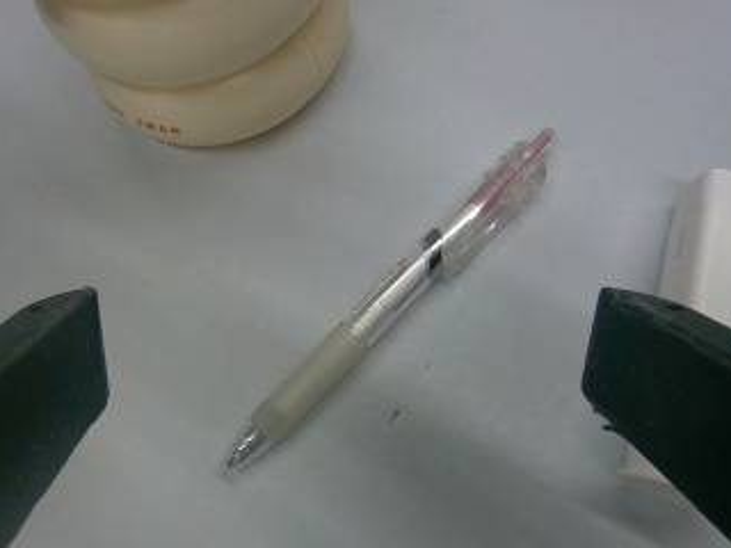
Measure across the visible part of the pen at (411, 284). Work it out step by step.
Real span ≈ 14.7 cm
Edge pixels: (230, 469), (547, 147)
Apparent span = √((547 − 230)² + (469 − 147)²) = 452 px
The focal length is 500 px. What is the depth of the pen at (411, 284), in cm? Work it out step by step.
Depth = focal length × real span / apparent span = 500 × 14.7 / 452 = 16.3 cm
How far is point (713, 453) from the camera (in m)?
0.068
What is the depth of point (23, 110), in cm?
21.9
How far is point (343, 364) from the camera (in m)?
0.150
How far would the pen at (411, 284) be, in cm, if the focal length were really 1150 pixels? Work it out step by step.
Depth = focal length × real span / apparent span = 1150 × 14.7 / 452 = 37.4 cm
